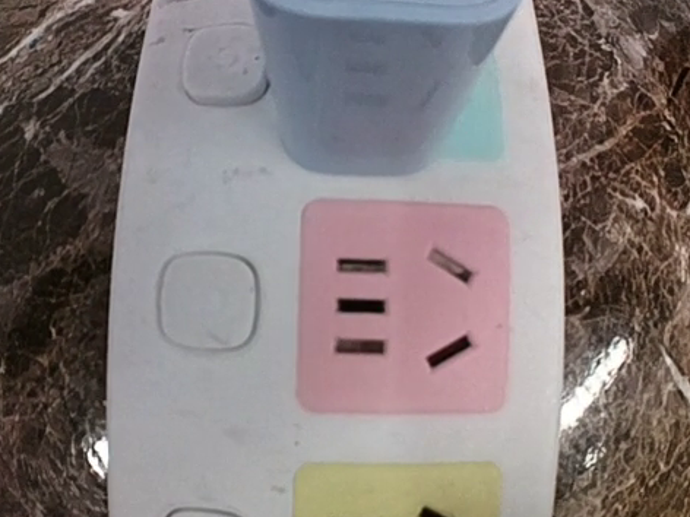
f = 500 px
| lens-to-pixel (630, 104) distance | 125 mm. |
| pixel (496, 465) depth | 74 mm. |
| depth to pixel (206, 441) | 72 mm. |
| farther item, pixel (176, 371) vs pixel (658, 303) | Pixel (658, 303). |
| pixel (287, 184) depth from viewpoint | 79 mm. |
| pixel (57, 511) camera distance | 95 mm. |
| straight-line distance pixel (57, 511) to pixel (287, 184) | 94 mm. |
